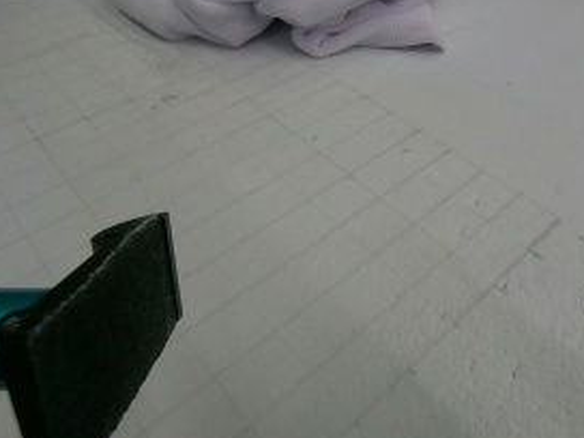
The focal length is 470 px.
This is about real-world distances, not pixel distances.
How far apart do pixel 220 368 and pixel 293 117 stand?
132mm

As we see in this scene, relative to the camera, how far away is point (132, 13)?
11.82 inches

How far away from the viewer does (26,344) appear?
58 mm

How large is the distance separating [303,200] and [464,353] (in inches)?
3.44

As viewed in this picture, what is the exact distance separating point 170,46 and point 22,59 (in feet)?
0.27

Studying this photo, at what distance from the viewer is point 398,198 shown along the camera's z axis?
195 millimetres

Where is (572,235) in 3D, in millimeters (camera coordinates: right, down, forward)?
(113, 7, 176)

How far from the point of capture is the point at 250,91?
0.25 meters

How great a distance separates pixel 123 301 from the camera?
7.7 centimetres

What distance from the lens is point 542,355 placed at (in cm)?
14.5

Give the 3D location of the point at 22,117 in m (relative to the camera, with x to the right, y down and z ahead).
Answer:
(-0.133, -0.051, 0.246)

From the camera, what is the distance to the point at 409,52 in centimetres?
27.2

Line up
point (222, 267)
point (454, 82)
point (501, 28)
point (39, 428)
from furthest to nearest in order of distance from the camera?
point (501, 28), point (454, 82), point (222, 267), point (39, 428)

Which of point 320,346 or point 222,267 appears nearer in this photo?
point 320,346

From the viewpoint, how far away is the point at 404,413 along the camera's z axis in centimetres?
13.6

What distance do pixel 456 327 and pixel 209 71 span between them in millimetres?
192

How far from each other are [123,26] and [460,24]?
217 millimetres

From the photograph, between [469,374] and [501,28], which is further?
[501,28]

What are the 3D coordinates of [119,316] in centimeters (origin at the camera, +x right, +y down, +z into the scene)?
(-2.6, 1.5, 7.6)

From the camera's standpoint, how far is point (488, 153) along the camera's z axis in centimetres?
21.1

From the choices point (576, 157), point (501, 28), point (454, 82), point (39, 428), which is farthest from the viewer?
point (501, 28)

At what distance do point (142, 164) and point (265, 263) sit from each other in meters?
0.08

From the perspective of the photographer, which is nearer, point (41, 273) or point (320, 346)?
point (320, 346)
